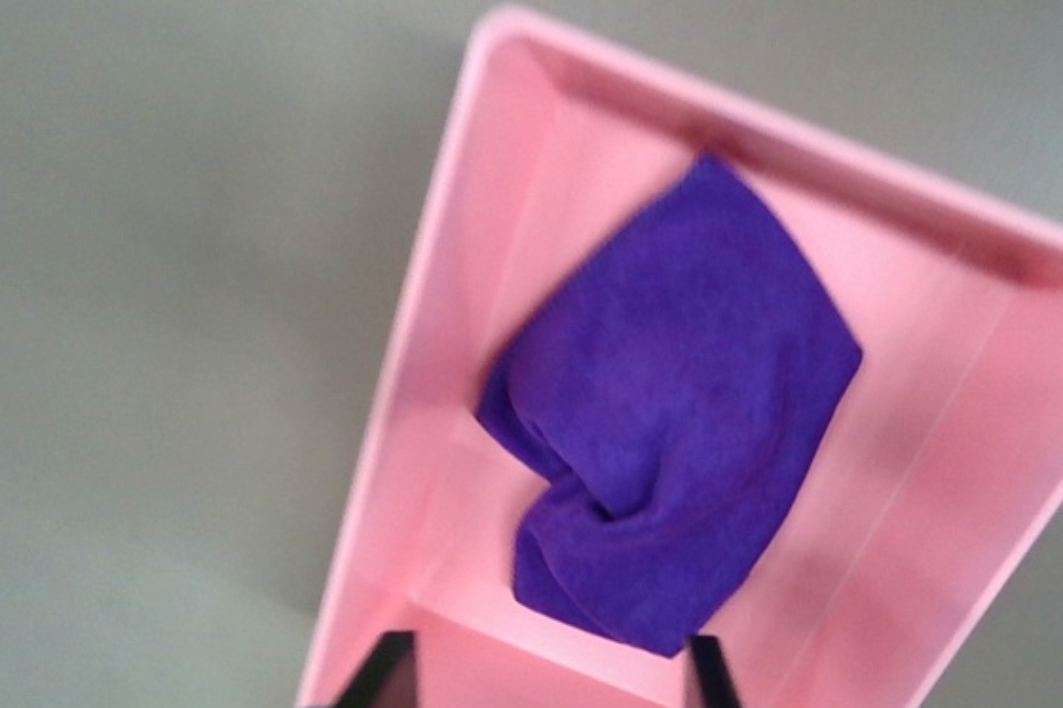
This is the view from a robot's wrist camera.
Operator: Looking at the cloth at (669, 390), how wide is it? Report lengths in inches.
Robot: 9 inches
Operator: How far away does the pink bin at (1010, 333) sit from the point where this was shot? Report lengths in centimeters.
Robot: 32 centimeters
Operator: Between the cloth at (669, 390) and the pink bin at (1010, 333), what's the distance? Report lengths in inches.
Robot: 6 inches
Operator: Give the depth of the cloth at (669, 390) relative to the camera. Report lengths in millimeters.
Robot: 339 millimeters
